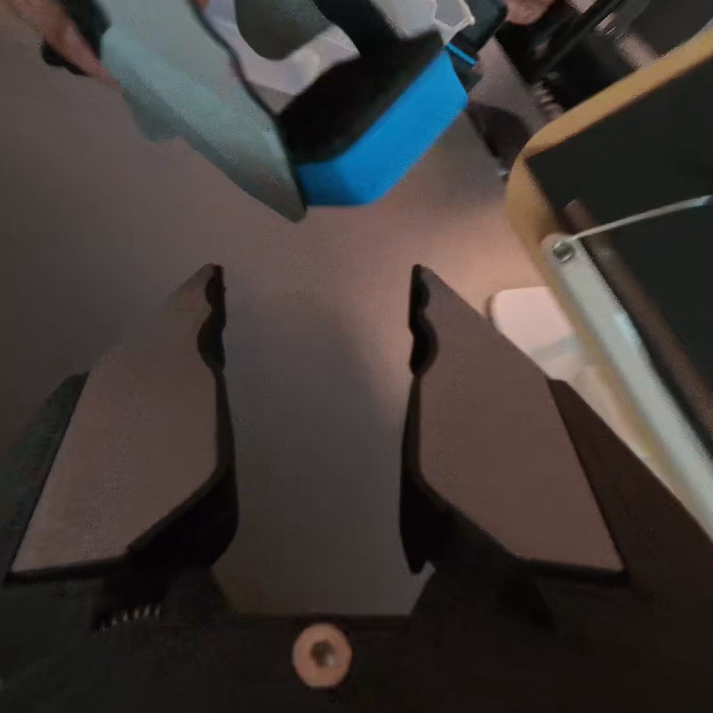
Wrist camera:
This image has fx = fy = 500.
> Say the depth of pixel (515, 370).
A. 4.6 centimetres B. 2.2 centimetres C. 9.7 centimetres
C. 9.7 centimetres
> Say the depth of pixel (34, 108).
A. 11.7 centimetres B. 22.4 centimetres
B. 22.4 centimetres
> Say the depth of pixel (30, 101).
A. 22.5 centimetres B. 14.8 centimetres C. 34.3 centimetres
A. 22.5 centimetres
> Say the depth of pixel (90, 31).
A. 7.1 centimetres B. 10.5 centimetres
B. 10.5 centimetres
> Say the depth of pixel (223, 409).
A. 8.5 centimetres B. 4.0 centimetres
A. 8.5 centimetres
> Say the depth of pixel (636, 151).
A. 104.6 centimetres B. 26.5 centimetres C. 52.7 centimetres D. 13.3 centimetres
B. 26.5 centimetres
